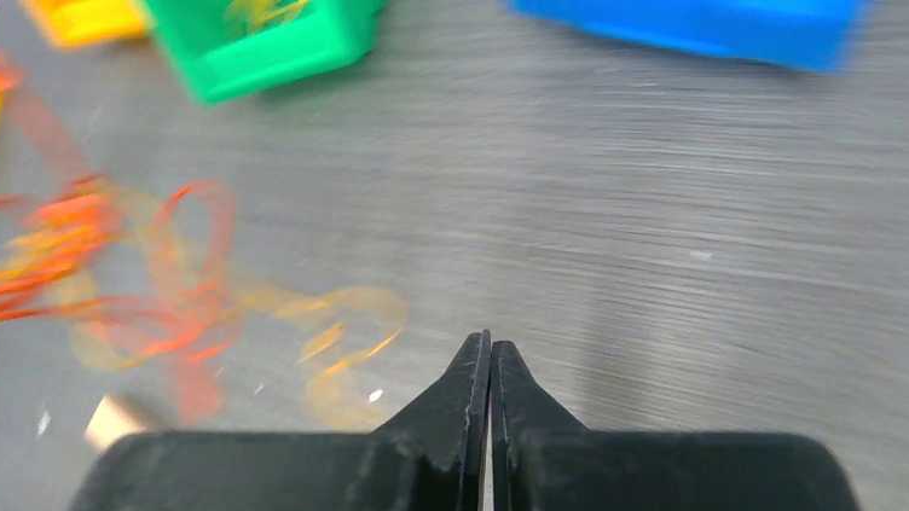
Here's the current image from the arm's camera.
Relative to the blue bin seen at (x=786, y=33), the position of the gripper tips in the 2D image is lower.
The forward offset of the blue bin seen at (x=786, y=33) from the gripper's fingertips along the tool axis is 12 centimeters.
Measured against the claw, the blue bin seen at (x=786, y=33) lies right.
